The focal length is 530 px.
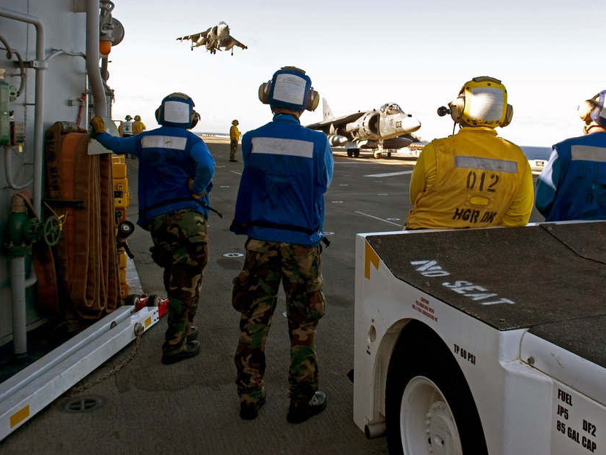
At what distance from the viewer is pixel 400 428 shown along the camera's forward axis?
2.46m

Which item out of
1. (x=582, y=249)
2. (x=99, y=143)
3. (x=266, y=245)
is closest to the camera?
(x=582, y=249)

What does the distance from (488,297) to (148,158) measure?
2.87 m

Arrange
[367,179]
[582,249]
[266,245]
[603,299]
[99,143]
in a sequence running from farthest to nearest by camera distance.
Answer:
[367,179] > [99,143] > [266,245] > [582,249] > [603,299]

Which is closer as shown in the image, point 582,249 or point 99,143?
point 582,249

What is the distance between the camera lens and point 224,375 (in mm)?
3891

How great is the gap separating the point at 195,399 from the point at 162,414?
26 cm

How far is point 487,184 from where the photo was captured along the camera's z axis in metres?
2.86

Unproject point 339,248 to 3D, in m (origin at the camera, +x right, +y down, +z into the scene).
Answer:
(0.57, 0.32, 8.11)

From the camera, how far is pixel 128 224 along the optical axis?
184 inches

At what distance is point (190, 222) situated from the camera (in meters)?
4.08

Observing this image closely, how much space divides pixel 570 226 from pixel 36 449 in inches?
126

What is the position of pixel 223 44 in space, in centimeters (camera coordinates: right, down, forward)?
(-460, -1054, 3045)

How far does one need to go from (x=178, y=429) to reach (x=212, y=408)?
304 mm

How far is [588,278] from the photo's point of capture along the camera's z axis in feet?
7.70

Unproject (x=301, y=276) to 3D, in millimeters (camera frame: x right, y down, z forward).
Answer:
(-6, 304, 3263)

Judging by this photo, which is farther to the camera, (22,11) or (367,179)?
(367,179)

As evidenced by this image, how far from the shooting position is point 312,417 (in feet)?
11.0

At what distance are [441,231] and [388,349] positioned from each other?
25.9 inches

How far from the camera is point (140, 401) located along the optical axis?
11.5 ft

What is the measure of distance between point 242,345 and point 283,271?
1.80 feet

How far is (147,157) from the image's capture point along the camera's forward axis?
405 centimetres
